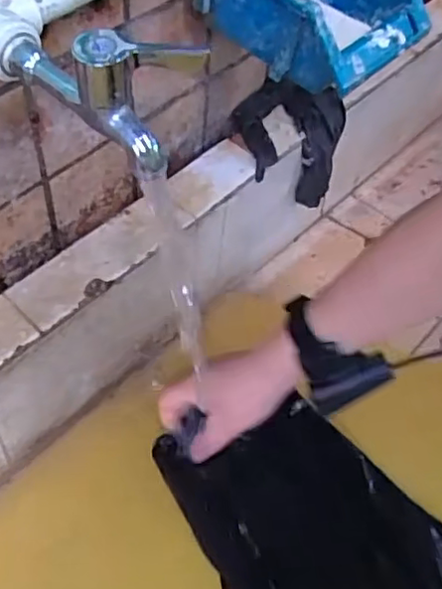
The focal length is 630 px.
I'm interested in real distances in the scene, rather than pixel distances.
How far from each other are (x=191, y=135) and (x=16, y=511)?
415mm

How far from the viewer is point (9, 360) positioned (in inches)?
19.66

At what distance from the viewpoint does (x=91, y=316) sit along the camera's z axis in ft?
1.836

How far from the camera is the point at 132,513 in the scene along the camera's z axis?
1.852ft

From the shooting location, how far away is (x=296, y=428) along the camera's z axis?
0.586m

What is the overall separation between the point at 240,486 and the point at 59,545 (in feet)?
0.557

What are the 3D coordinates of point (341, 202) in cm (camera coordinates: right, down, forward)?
(16.5, -13.2, 89.4)

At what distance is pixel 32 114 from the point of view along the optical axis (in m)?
0.473

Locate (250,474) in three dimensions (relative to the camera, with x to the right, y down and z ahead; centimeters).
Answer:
(2.3, 14.9, 55.9)

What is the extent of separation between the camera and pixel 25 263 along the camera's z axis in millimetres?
574

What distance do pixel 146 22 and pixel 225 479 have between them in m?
0.395

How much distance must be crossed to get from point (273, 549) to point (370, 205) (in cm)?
53.2

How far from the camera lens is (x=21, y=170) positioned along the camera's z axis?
19.48 inches

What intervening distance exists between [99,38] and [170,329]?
0.435 metres

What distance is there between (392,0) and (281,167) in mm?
201

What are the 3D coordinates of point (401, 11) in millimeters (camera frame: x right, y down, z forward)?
(152, -240, 532)

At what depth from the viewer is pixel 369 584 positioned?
1.536 feet

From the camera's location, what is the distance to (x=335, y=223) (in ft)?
2.860
